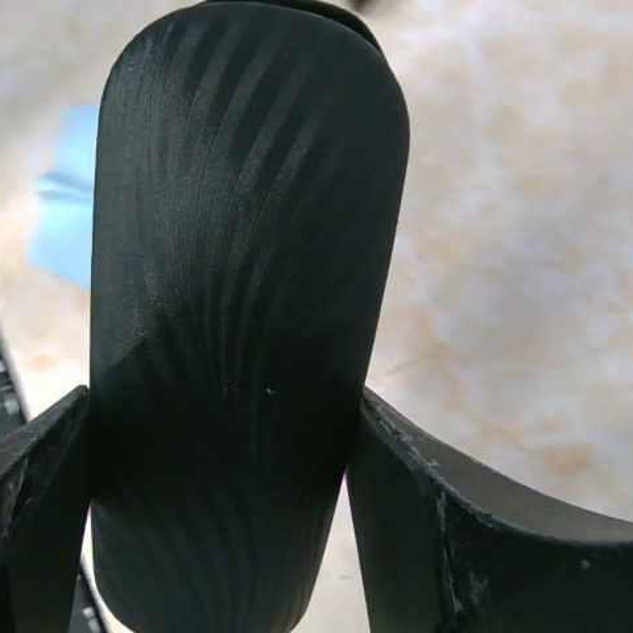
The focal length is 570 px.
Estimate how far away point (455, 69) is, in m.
0.29
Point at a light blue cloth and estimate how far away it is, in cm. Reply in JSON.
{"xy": [58, 247], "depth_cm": 40.6}
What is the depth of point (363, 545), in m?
0.12
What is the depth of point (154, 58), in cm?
9.9
